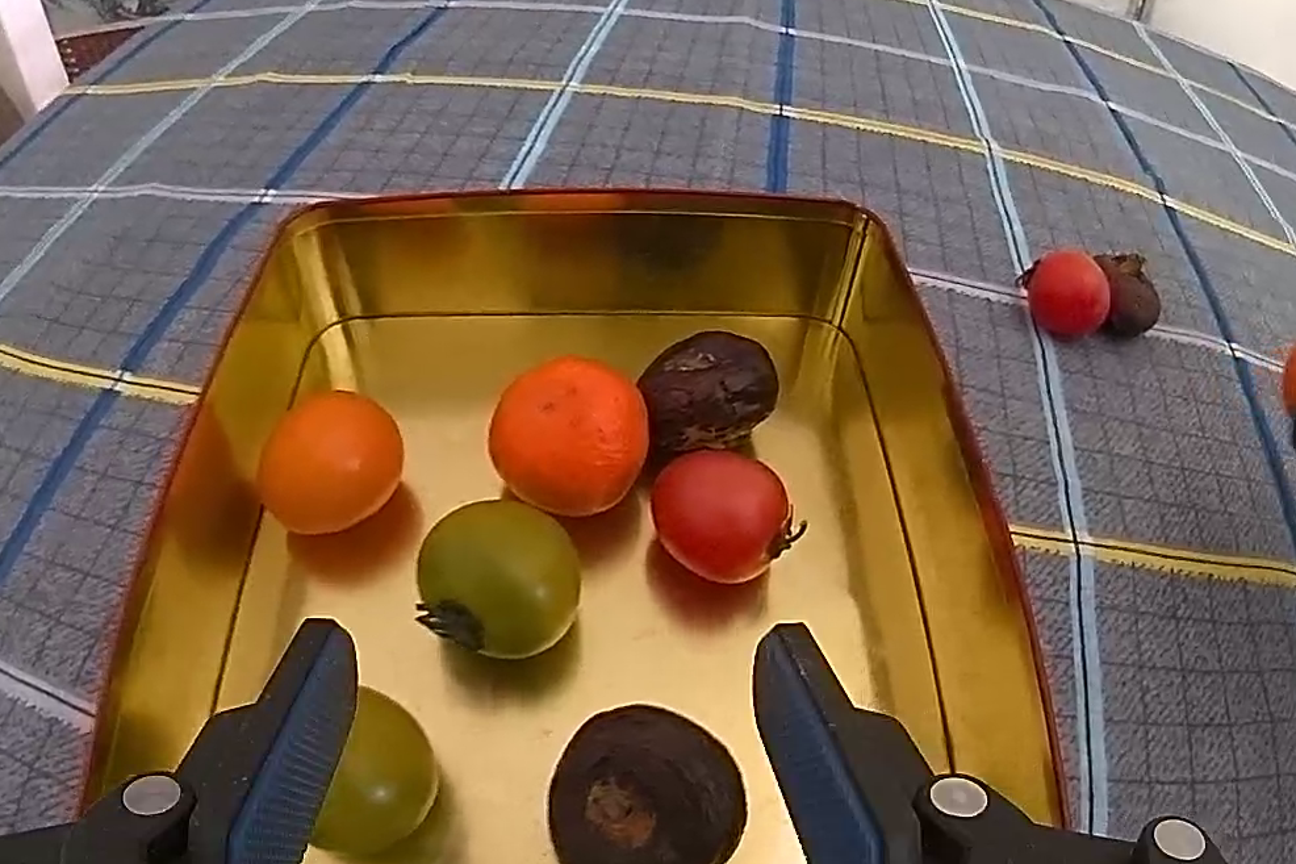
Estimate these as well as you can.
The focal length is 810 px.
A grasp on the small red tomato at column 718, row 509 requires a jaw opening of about 0.03 meters.
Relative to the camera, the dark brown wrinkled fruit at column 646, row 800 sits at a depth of 0.14 meters.
